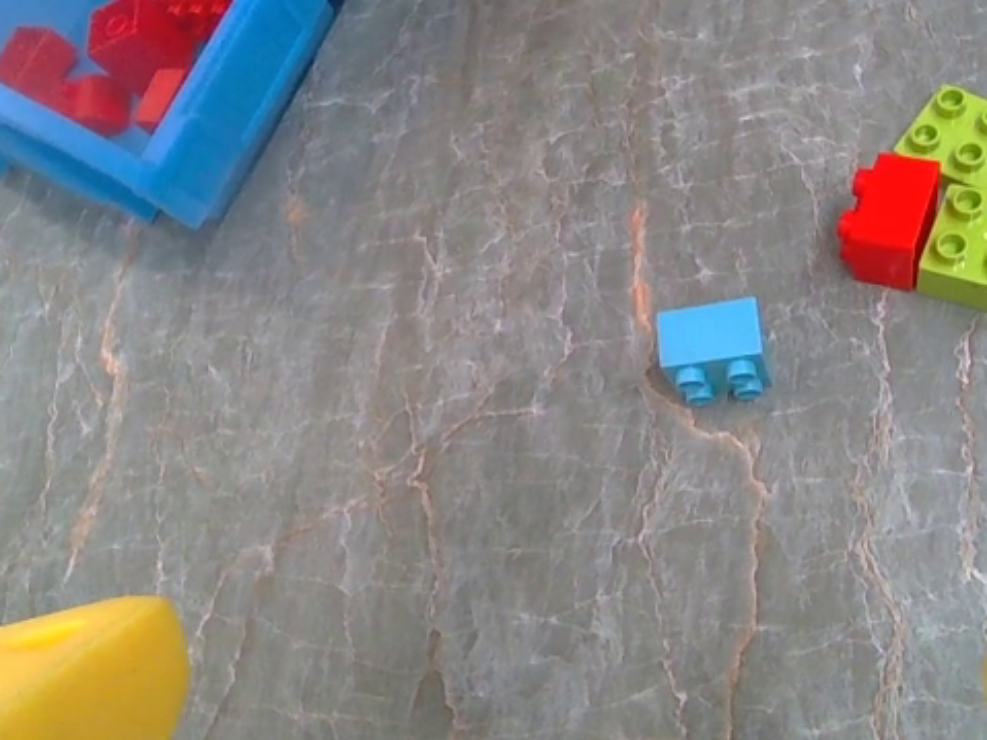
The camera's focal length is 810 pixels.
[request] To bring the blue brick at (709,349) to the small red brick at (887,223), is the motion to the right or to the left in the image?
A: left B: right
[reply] B: right
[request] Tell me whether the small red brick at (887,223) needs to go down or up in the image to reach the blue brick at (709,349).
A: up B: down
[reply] B: down
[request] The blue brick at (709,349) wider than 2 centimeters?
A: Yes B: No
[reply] A: Yes
